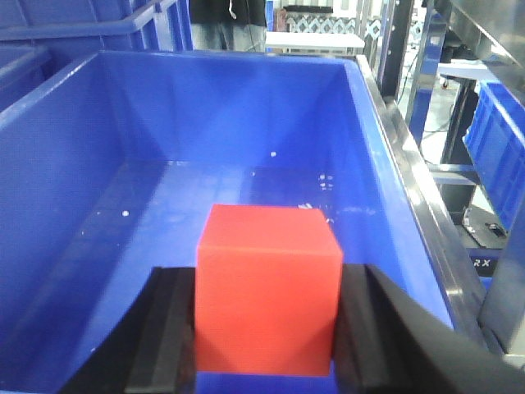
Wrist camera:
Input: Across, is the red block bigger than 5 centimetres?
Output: nope
